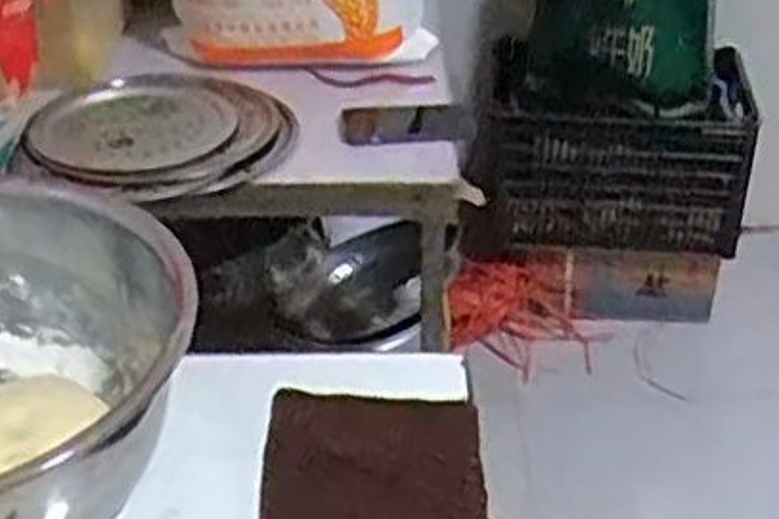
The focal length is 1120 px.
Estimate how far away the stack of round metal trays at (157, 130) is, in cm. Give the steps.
Opposite edges: (19, 149), (297, 125)
True size ≈ 30.8 cm
Size in pixels = sqrt((297 - 19)^2 + (149 - 125)^2) = 279 px
Depth = focal length * true size / size in pixels = 1120 * 30.8 / 279 = 123.6 cm
